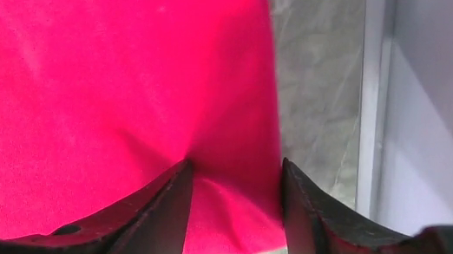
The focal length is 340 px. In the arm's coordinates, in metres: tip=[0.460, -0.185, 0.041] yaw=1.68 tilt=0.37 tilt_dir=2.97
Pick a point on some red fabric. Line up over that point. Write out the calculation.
Red fabric: at (117, 47)
Spot straight below the gripper: (234, 162)
Offset right in the picture ≈ -0.044 m
Offset up in the picture ≈ 0.051 m
Picture right, in the arm's axes = (cos(yaw), sin(yaw)) = (cos(1.68), sin(1.68)) = (-0.109, 0.994)
Picture up, in the arm's axes = (-sin(yaw), cos(yaw)) = (-0.994, -0.109)
Move = offset right · picture right + offset up · picture up = -0.044 · (-0.109, 0.994) + 0.051 · (-0.994, -0.109) = (-0.046, -0.049) m
Goal = tip + move = (0.460, -0.185) + (-0.046, -0.049) = (0.414, -0.234) m
Distance to move = √((-0.046)² + (-0.049)²) = 0.067 m
Lined up to begin with (within 0.02 m)? 0.067 ≥ 0.02, so no
